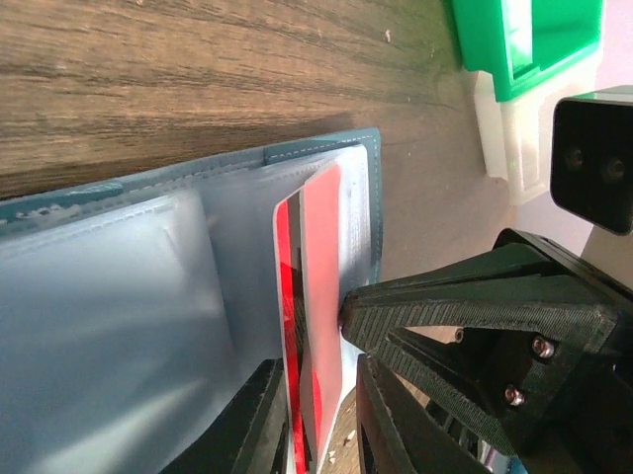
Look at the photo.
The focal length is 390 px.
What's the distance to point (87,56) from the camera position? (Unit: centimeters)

Its depth is about 7.1 centimeters.

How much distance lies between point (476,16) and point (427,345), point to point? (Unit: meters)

I get 0.198 meters.

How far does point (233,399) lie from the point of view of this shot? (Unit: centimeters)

7.1 centimeters, roughly.

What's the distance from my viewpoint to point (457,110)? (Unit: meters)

Roughly 0.272 meters from the viewpoint.

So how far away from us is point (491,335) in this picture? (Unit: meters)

I'd say 0.150 meters.

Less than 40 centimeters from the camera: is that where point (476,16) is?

yes

